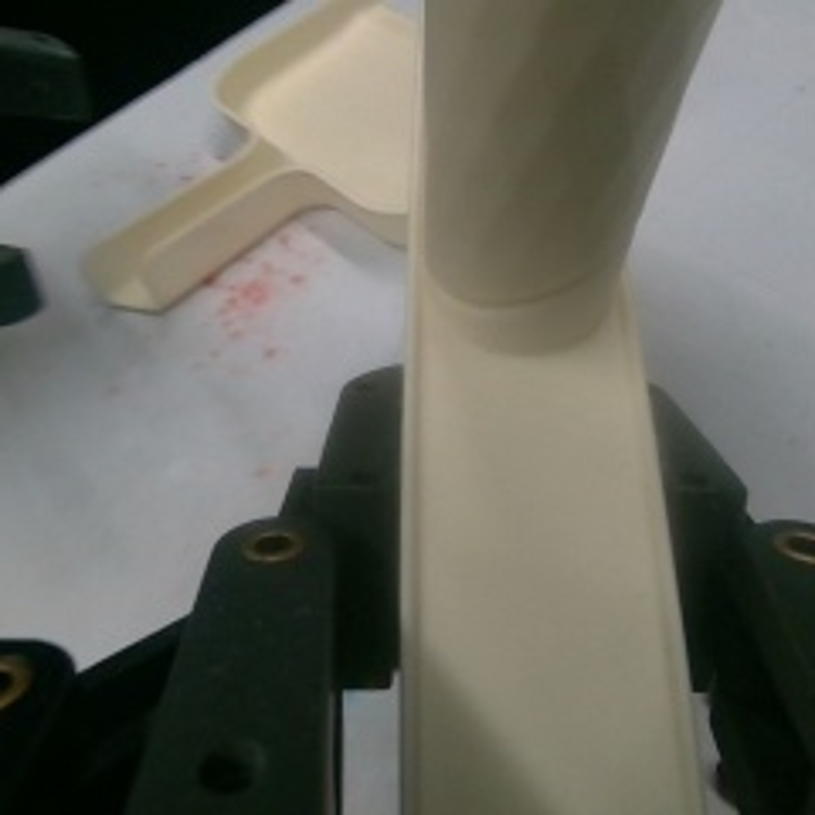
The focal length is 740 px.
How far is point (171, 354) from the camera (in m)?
0.252
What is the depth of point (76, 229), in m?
0.317
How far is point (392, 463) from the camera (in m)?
0.086
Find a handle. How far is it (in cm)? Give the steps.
Position in the image: (151, 263)
Edges: (106, 295), (293, 165)
Apparent size = √((293 − 106)² + (295 − 165)²) = 228 px
Physical size ≈ 8.4 cm
Distance from the camera = focal length × physical size ÷ apparent size = 740 × 8.4 ÷ 228 = 27.3 cm
